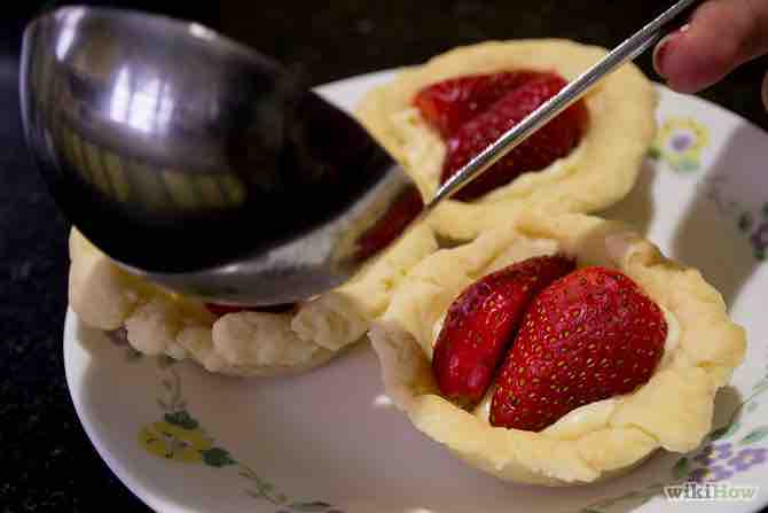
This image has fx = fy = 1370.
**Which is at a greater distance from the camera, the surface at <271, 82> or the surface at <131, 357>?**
surface at <131, 357>

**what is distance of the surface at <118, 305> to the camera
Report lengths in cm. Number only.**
31.8

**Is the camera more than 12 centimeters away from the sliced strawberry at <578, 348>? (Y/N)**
Y.

